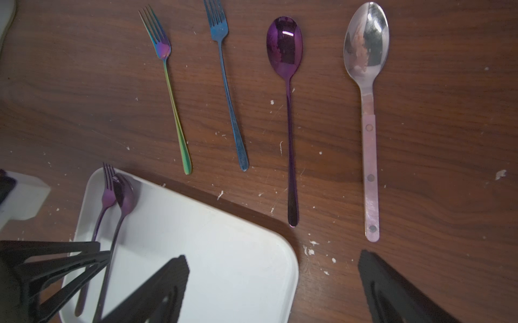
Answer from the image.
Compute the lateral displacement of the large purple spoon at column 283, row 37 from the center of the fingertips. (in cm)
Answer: 1.8 cm to the right
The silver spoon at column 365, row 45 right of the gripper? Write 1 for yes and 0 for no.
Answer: 1
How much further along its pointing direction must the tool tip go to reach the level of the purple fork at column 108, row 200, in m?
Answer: 0.146 m
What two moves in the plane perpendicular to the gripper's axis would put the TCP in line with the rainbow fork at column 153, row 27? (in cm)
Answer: 16.2 cm to the left and 13.4 cm up
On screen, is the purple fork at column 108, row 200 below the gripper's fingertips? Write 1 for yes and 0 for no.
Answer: 0
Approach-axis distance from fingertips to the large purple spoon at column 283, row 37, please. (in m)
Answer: 0.160 m
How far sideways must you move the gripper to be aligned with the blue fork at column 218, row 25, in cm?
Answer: 6.0 cm to the left
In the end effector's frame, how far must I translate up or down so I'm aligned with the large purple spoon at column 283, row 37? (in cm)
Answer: 11.2 cm up
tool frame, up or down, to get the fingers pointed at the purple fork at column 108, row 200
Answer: down
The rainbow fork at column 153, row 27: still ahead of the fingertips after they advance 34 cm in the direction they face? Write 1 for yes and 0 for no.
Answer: 0
